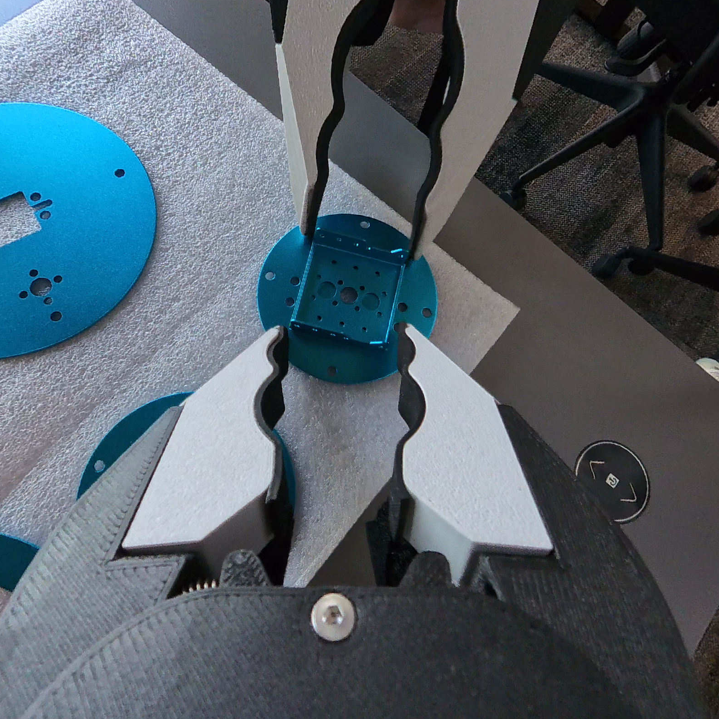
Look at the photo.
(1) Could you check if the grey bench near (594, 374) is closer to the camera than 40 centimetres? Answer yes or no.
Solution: yes
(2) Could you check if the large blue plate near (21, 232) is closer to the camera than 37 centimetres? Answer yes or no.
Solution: yes
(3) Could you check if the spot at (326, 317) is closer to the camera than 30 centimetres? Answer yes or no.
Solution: yes
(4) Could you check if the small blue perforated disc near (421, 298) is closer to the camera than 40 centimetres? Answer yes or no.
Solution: yes
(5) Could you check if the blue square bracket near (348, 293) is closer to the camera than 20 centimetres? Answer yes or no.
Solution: yes
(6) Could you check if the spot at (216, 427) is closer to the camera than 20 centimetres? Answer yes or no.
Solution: yes
